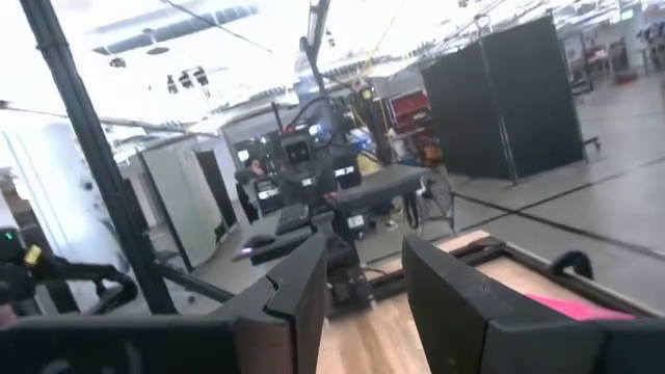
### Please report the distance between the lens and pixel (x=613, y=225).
2.51 m.

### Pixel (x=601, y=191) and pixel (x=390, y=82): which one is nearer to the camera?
Pixel (x=601, y=191).

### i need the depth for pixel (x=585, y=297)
0.53 m.

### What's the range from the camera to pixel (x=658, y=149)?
3.74 m.

